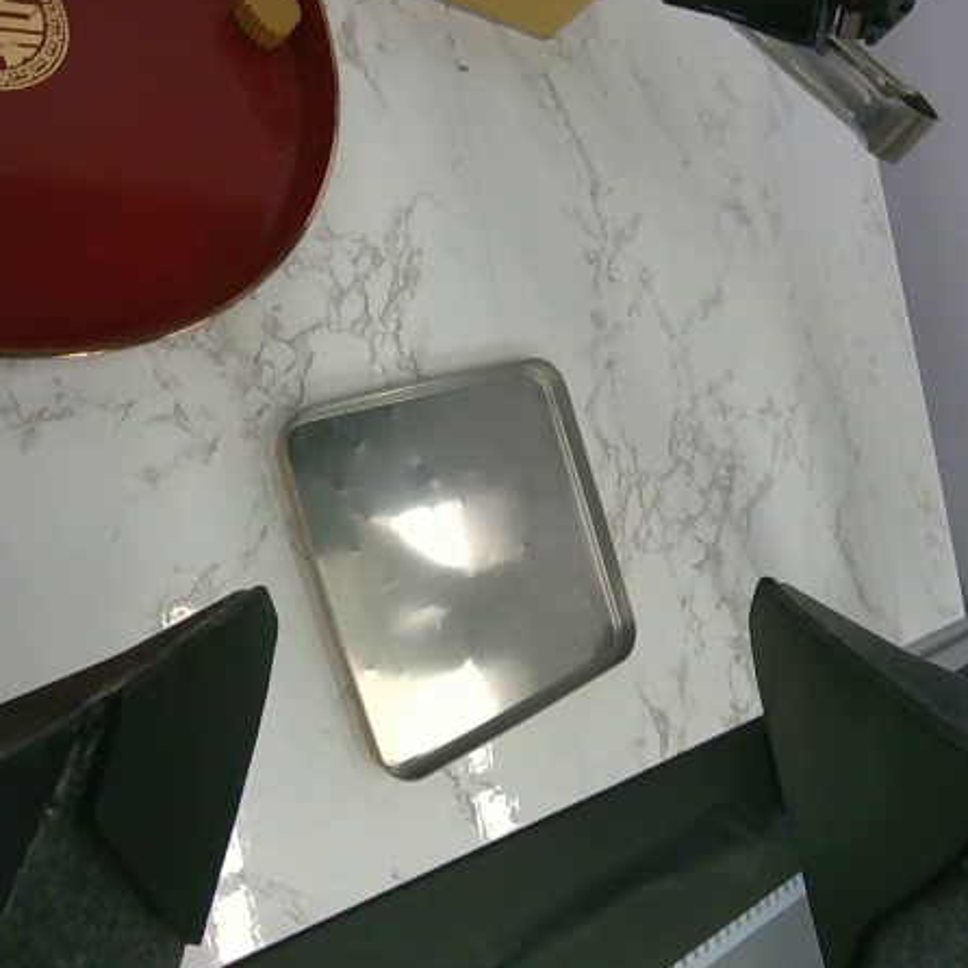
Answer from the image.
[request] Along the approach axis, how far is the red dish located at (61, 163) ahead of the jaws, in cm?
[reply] 24.6 cm.
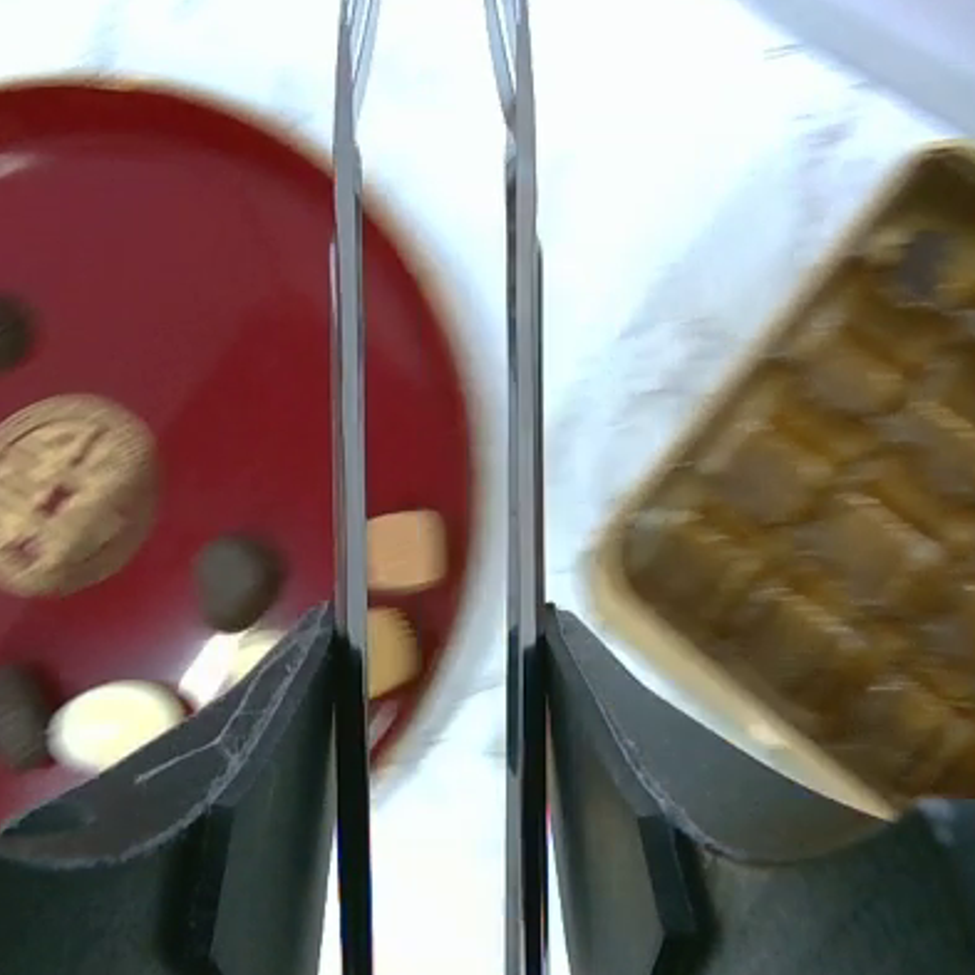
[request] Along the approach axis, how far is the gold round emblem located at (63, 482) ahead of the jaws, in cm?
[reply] 14.8 cm.
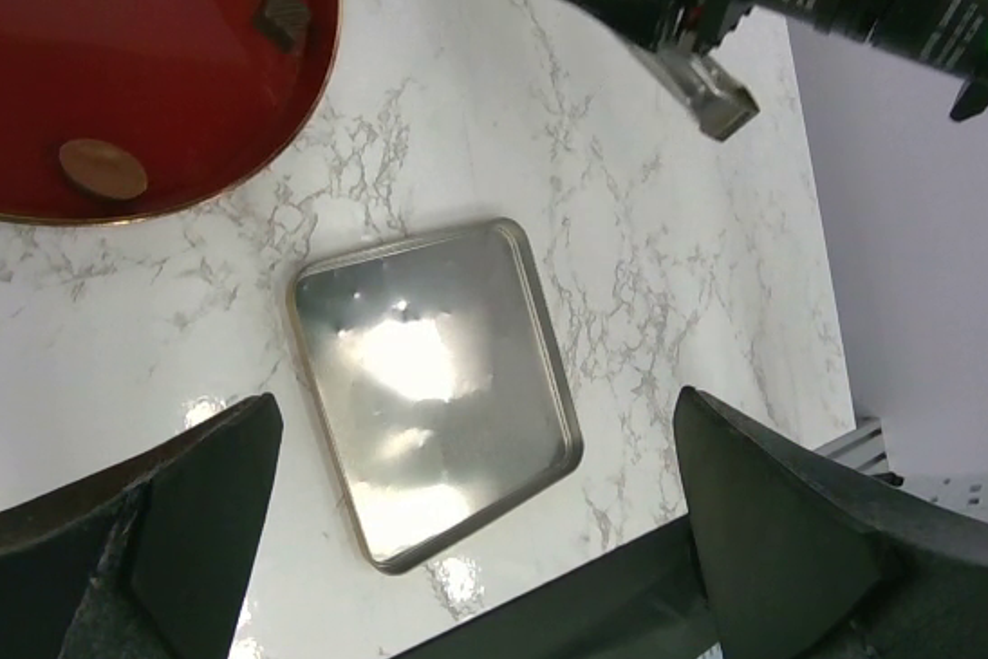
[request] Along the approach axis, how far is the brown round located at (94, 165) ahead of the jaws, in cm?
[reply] 17.5 cm.
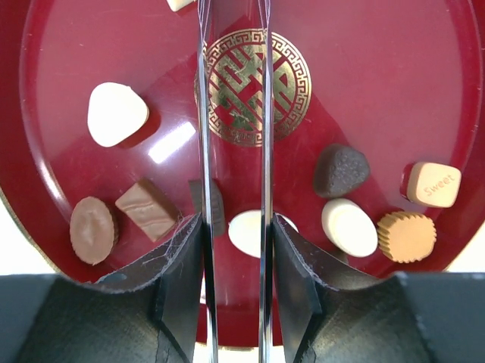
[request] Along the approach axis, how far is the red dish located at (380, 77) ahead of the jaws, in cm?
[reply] 8.3 cm.
